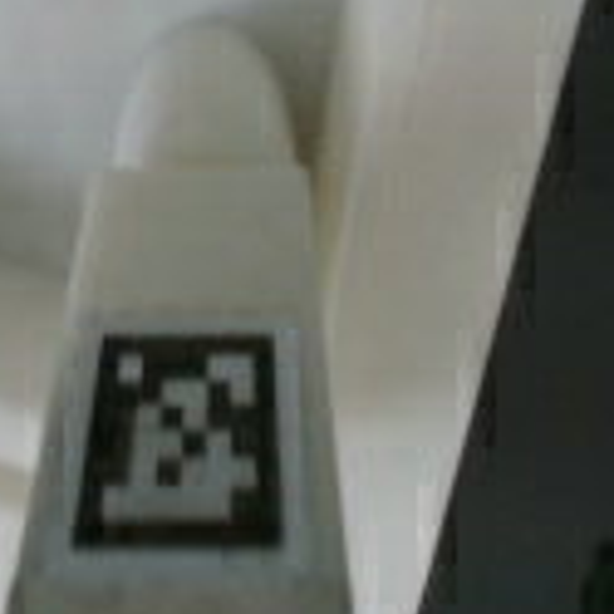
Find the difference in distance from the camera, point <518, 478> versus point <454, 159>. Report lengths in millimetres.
51 mm

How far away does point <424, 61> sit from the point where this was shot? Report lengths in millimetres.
109 mm

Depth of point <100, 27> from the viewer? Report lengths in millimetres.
126 mm

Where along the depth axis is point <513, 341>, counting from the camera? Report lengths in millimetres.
155 mm

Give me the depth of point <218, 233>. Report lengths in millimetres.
96 mm

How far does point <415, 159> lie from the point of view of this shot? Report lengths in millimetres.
114 mm

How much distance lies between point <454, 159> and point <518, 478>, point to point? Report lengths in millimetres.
64 mm

